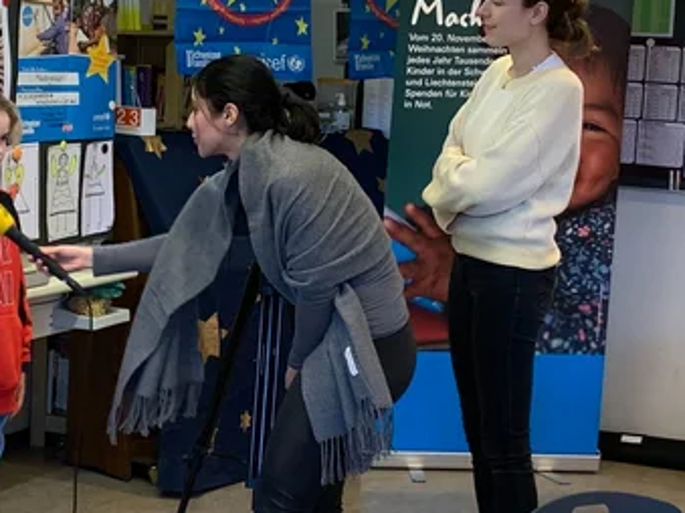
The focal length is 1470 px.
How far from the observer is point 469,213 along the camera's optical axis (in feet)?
12.4

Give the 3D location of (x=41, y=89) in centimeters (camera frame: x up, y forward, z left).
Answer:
(52, 455, 95)

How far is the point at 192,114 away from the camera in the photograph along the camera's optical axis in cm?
327

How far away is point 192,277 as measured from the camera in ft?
10.8

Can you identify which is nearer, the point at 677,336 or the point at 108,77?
the point at 108,77

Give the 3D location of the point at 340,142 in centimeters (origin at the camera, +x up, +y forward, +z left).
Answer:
(46, 596, 1)

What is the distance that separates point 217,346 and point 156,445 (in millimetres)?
403

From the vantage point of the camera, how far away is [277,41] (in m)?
5.34

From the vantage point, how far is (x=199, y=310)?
11.1ft

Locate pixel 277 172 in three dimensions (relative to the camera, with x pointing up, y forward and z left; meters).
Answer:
(0.18, 3.10, 0.14)

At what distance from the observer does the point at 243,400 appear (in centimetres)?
531

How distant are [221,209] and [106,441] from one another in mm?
2164

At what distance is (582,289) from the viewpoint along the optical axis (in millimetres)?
5497

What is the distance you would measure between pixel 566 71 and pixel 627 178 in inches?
93.2

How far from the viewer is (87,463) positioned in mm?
5287

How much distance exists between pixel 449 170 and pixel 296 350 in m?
0.78

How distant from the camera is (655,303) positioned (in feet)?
19.8

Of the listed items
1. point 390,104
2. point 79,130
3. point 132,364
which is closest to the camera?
point 132,364

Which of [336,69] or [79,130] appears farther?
[336,69]

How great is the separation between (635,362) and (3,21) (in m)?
3.02

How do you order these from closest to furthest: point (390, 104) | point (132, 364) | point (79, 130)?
point (132, 364) < point (79, 130) < point (390, 104)

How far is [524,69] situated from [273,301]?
0.92m
